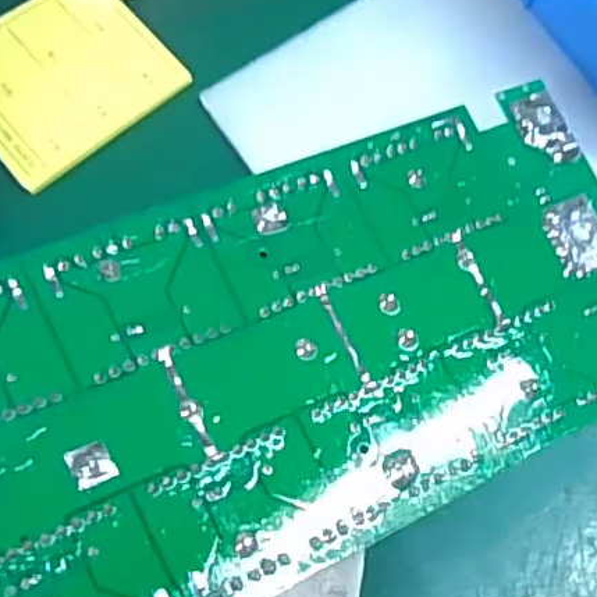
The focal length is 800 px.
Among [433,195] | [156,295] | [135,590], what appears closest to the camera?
[135,590]

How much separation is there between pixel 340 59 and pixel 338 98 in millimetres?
22

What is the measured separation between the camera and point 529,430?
0.29 meters

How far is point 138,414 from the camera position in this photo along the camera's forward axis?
264mm

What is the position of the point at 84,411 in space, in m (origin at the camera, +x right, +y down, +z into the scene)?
(-0.069, 0.037, 0.262)

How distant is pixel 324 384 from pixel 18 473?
10.4 cm

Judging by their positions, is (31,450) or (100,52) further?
(100,52)

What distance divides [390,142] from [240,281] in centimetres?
8.6

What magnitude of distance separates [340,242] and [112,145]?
188 millimetres

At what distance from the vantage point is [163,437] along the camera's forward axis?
262 millimetres

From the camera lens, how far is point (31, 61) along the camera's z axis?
1.518ft

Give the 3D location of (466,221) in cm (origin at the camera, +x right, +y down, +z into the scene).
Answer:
(6.7, -2.9, 31.9)

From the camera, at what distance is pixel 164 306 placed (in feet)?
0.92

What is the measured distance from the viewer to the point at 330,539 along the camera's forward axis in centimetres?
26.3

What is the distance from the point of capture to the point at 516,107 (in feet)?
1.13

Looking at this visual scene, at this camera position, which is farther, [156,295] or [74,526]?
[156,295]

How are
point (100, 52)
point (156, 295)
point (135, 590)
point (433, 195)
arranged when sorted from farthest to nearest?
1. point (100, 52)
2. point (433, 195)
3. point (156, 295)
4. point (135, 590)

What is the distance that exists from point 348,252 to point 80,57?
0.776 ft

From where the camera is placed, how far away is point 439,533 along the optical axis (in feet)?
1.14

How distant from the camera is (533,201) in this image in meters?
0.33

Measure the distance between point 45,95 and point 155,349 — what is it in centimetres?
23.4

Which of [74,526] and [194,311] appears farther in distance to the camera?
[194,311]

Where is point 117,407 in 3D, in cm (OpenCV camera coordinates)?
(-5.9, 3.6, 26.4)
